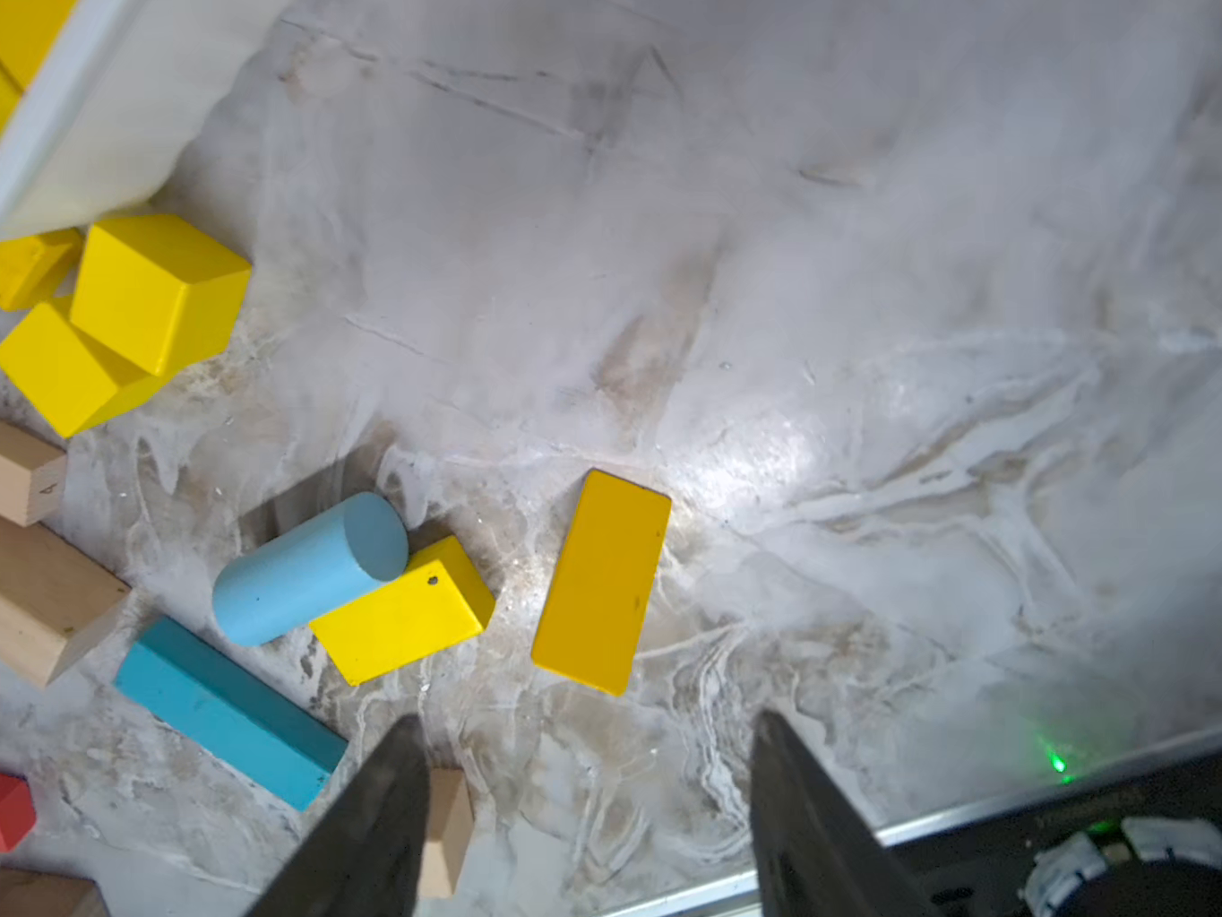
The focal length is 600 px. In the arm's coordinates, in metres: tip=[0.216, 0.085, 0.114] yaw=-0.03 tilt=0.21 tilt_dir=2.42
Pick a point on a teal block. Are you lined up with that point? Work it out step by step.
Teal block: at (176, 678)
Spot straight below the gripper: (647, 460)
Error right in the image ≈ -0.177 m
Error up in the image ≈ -0.090 m
Image right, in the arm's axes = (cos(yaw), sin(yaw)) = (cos(-0.03), sin(-0.03)) = (1.000, -0.030)
Image up, in the arm's axes = (-sin(yaw), cos(yaw)) = (0.030, 1.000)
Move = error right * image right + error up * image up = -0.177 * (1.000, -0.030) + (-0.090) * (0.030, 1.000) = (-0.180, -0.085) m
Target = tip + move = (0.216, 0.085) + (-0.180, -0.085) = (0.036, 0.000) m
Length of the move = sqrt((-0.180)^2 + (-0.085)^2) = 0.199 m
Lined up (within 0.02 m)? 0.199 >= 0.02, so no
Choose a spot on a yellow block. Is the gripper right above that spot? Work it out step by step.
Yellow block: at (606, 569)
Spot straight below the gripper: (647, 460)
Error right in the image ≈ -0.010 m
Error up in the image ≈ -0.025 m
Image right, in the arm's axes = (cos(yaw), sin(yaw)) = (cos(-0.03), sin(-0.03)) = (1.000, -0.030)
Image up, in the arm's axes = (-sin(yaw), cos(yaw)) = (0.030, 1.000)
Move = error right * image right + error up * image up = -0.010 * (1.000, -0.030) + (-0.025) * (0.030, 1.000) = (-0.011, -0.025) m
Target = tip + move = (0.216, 0.085) + (-0.011, -0.025) = (0.205, 0.060) m
Length of the move = sqrt((-0.011)^2 + (-0.025)^2) = 0.027 m
Lined up (within 0.02 m)? 0.027 >= 0.02, so no
